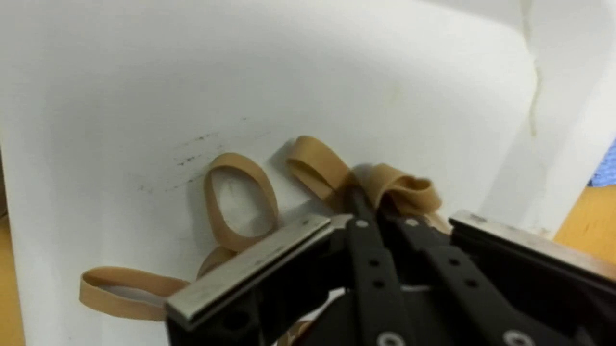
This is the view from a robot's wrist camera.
the point at x=285, y=71 depth (from camera) = 152 millimeters
the point at x=208, y=116 camera range = 159 millimeters
the point at x=374, y=185-the point at x=333, y=312 closer to camera = the point at x=333, y=312
